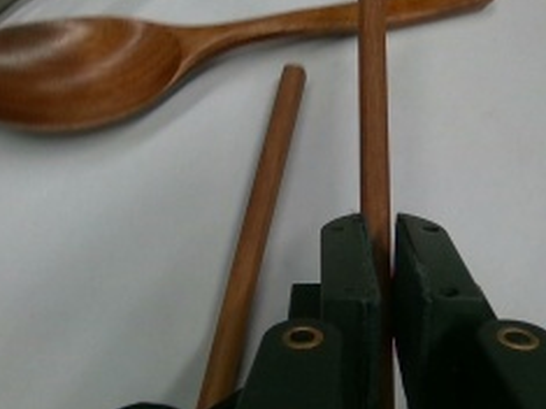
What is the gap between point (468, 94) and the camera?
168 mm

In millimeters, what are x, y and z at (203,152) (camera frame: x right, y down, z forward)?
(-21, -16, 158)

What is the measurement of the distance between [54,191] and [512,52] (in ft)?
0.53

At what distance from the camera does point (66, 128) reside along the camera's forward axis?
15.1 centimetres

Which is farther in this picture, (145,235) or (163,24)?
(163,24)

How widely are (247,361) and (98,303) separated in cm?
4.2

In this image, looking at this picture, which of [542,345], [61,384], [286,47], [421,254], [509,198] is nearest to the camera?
[542,345]

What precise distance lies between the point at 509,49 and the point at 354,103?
6.6 cm

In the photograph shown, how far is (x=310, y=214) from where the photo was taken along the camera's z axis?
0.15 metres

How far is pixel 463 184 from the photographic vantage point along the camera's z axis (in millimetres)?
152

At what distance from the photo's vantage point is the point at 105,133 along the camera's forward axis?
0.16 metres

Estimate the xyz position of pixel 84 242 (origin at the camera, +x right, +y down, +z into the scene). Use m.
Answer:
(-0.051, 0.011, 0.144)

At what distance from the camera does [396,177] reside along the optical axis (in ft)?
0.50

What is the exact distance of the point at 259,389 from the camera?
0.198ft

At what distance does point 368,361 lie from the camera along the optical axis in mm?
76

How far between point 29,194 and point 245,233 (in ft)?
0.21

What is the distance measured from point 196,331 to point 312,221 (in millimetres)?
44

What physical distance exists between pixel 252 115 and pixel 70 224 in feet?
0.20

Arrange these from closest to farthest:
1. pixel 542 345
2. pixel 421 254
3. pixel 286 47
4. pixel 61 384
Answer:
pixel 542 345 < pixel 421 254 < pixel 61 384 < pixel 286 47

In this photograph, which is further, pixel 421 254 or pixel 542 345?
pixel 421 254

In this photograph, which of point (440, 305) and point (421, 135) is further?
point (421, 135)

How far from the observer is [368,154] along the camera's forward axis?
0.344 ft

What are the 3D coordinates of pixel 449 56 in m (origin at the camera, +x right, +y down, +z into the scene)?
(0.064, -0.053, 0.176)
